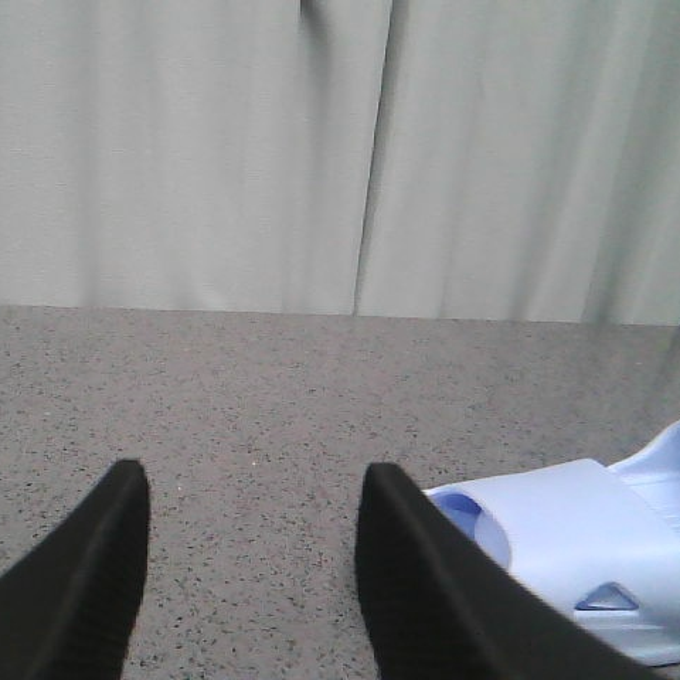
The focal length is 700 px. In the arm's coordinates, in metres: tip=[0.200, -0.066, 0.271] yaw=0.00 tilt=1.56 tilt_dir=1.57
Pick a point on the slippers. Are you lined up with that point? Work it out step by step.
Slippers: at (585, 560)
Going straight down, the gripper lands: below the picture
Offset right in the picture ≈ 0.153 m
Offset up in the picture ≈ 0.140 m
Picture right, in the arm's axes = (cos(yaw), sin(yaw)) = (cos(0.00), sin(0.00)) = (1.000, 0.000)
Picture up, in the arm's axes = (-sin(yaw), cos(yaw)) = (0.000, 1.000)
Move = offset right × picture right + offset up × picture up = 0.153 × (1.000, 0.000) + 0.140 × (0.000, 1.000) = (0.153, 0.140) m
Target = tip + move = (0.200, -0.066) + (0.153, 0.140) = (0.353, 0.074) m
Distance to move = √(0.153² + 0.140²) = 0.207 m
Lined up (within 0.02 m)? 0.207 ≥ 0.02, so no
